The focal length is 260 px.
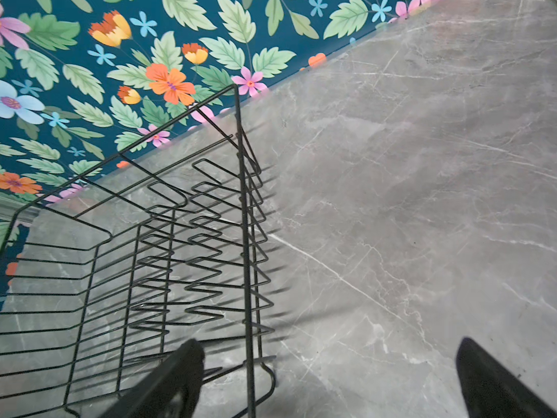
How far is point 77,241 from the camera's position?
632 mm

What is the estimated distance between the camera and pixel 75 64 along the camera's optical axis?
1.496ft

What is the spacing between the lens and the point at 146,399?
3.25 inches

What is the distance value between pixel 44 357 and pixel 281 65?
0.636 meters

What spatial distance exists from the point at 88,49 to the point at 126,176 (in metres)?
0.251

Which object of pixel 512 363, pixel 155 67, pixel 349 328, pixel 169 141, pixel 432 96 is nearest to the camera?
pixel 512 363

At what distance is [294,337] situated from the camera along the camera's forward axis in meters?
0.296

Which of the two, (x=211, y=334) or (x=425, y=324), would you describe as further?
(x=211, y=334)

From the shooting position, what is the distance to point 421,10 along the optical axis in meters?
0.354

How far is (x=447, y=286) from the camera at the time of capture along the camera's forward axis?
0.746 feet

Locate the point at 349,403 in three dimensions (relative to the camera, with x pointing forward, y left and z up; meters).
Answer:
(0.244, -0.071, -0.177)

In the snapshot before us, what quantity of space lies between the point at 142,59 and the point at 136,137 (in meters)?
0.183

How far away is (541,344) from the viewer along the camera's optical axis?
0.177m

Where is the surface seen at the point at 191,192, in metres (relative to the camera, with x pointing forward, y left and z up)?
(0.484, 0.146, 0.028)

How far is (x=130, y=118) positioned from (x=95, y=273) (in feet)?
0.919

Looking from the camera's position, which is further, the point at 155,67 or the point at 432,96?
the point at 155,67

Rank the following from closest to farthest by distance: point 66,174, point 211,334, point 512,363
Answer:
point 512,363 < point 211,334 < point 66,174

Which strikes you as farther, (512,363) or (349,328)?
(349,328)

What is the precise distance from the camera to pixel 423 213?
26.1cm

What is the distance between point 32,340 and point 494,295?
76.9cm

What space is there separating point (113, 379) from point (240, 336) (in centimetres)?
24.3

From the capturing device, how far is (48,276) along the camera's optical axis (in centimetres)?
60.8

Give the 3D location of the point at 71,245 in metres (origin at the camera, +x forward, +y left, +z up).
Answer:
(0.642, 0.437, -0.074)
